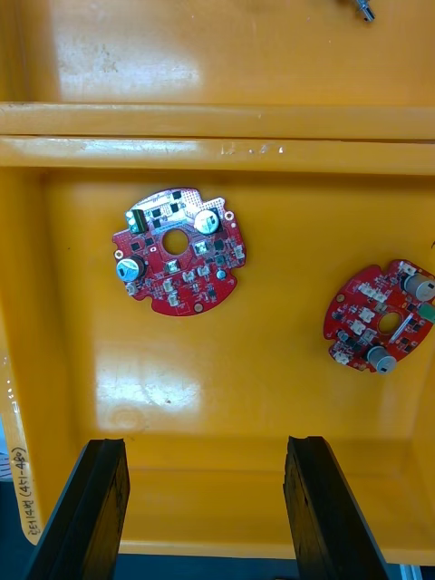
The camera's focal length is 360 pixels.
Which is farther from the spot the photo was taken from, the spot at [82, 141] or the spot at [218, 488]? the spot at [218, 488]
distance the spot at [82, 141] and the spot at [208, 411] 23.5 cm
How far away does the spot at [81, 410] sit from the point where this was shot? 31.6 cm
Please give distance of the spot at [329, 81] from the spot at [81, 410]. 32.3 cm
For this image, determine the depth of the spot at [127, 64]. 22.6 cm
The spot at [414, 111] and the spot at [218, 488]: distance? 32.0 cm
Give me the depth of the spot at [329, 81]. 22.5 cm
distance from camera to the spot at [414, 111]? 17.2 cm
